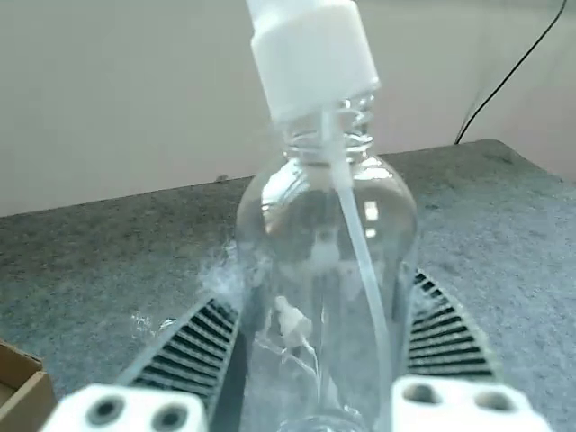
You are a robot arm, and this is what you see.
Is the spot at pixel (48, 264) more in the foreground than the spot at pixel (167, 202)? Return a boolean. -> True
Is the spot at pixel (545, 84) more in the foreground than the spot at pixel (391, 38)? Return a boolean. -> False
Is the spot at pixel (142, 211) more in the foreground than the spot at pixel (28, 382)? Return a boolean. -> False
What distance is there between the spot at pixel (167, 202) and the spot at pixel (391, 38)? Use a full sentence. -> The distance of the spot at pixel (167, 202) from the spot at pixel (391, 38) is about 0.318 metres.
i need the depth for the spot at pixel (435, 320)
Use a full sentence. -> From the viewpoint of this photo, the spot at pixel (435, 320) is 0.096 metres away.
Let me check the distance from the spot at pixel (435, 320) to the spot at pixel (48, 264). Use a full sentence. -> The segment joining the spot at pixel (435, 320) and the spot at pixel (48, 264) has a length of 0.350 metres.
